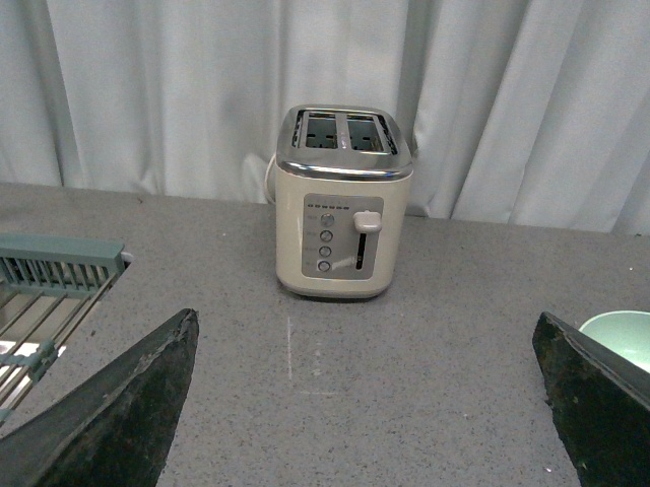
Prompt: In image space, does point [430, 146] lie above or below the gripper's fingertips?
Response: above

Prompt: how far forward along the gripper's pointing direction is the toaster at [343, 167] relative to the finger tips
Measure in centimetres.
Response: around 31.7 centimetres

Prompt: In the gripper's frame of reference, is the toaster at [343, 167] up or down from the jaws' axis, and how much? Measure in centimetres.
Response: 6.6 centimetres down

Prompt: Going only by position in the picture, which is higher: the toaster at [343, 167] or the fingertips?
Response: the toaster at [343, 167]

